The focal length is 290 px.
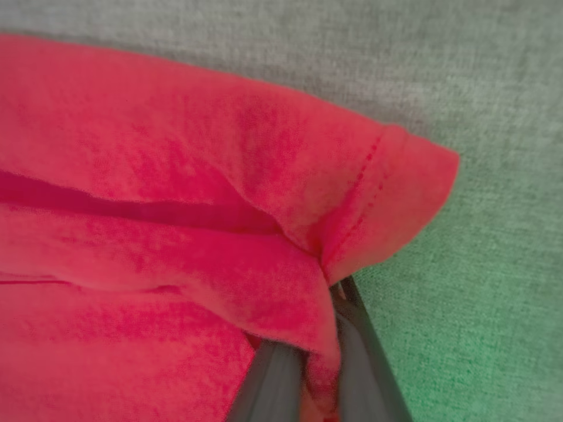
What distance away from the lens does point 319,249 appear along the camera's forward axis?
80 millimetres

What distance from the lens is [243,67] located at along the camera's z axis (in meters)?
0.082

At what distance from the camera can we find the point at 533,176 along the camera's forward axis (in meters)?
0.065

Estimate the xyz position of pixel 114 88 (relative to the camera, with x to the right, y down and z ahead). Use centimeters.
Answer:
(-4.4, -3.3, 8.4)

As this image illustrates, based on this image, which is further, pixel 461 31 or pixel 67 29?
pixel 67 29

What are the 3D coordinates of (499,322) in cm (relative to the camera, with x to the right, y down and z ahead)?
(6.3, 3.2, 7.3)

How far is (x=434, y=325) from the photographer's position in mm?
79

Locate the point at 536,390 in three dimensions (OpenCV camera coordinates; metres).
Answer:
(0.078, 0.055, 0.073)

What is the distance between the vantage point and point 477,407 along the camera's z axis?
80 millimetres

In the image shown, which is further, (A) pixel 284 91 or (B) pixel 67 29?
(B) pixel 67 29

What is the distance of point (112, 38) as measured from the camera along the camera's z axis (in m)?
0.093

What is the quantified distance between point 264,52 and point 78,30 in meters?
0.060

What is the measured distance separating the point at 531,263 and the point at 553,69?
0.049 meters

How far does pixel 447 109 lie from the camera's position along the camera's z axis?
69 millimetres

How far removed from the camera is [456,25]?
6.6 cm

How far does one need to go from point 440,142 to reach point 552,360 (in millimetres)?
73

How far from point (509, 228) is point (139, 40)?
0.115 m

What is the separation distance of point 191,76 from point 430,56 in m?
0.060

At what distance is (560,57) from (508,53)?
0.012 meters

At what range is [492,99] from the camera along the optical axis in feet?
0.215
